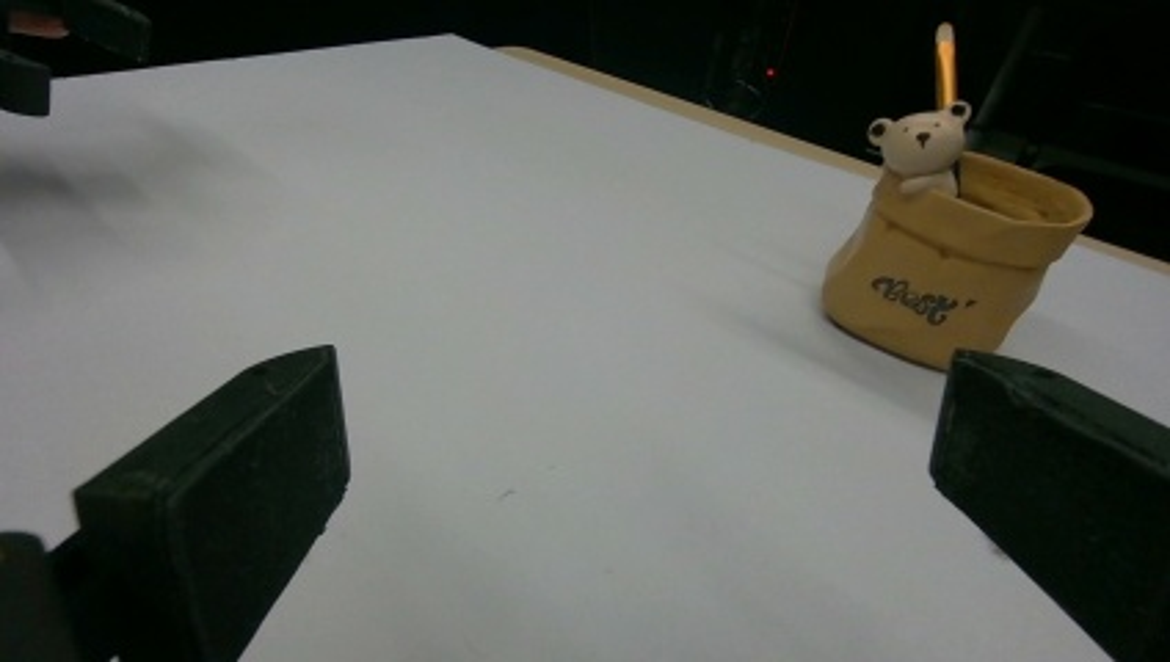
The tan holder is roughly 2.9 inches across.
